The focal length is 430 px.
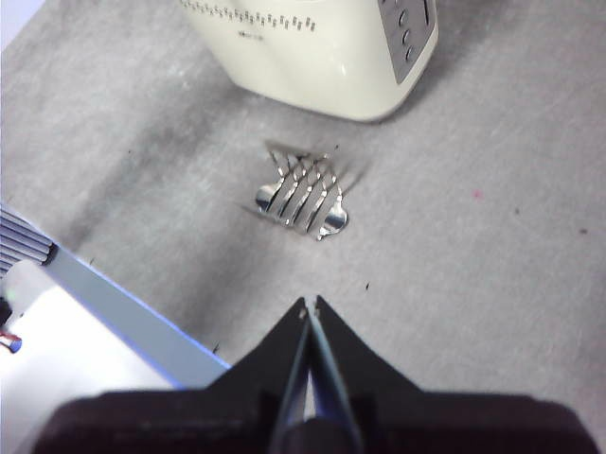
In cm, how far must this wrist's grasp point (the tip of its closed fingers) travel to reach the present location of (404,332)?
26.8

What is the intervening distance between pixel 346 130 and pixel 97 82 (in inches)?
17.42

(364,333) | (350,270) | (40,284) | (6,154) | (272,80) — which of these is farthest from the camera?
(6,154)

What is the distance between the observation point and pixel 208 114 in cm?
56.4

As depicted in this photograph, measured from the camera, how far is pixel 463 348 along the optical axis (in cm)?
35.1

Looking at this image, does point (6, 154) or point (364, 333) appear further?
point (6, 154)

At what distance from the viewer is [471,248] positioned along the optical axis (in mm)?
381

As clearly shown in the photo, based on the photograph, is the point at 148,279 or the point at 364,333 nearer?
the point at 364,333

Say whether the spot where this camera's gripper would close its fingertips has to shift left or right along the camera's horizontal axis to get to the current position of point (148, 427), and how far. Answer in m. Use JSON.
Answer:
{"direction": "left", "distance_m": 0.021}

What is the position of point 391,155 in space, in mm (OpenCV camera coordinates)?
(85, -73, 446)

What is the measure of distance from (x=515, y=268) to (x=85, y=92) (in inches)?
26.11

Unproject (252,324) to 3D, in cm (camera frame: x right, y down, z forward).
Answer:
(-5.8, 9.9, 42.2)

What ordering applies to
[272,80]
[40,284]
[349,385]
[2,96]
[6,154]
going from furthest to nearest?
[2,96] > [6,154] > [40,284] > [272,80] > [349,385]

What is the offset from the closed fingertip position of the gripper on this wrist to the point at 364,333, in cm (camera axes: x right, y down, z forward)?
(4.7, 6.7, 25.9)

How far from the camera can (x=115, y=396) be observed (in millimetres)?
57

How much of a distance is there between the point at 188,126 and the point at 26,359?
341 millimetres

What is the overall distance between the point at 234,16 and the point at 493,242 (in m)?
0.310

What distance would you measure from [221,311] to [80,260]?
22.0cm

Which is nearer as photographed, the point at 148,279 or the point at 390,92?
the point at 390,92

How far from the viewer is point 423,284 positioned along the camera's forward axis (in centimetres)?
38.2

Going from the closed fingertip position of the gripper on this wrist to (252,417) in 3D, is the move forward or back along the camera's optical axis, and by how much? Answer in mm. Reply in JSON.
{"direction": "back", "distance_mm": 69}

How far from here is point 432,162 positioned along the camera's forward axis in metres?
0.428

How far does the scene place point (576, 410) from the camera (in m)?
0.310

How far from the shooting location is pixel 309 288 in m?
0.418

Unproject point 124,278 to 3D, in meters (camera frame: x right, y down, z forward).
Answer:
(-0.216, 0.062, 0.498)

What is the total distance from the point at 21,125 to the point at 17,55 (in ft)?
0.664

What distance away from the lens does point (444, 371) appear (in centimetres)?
34.9
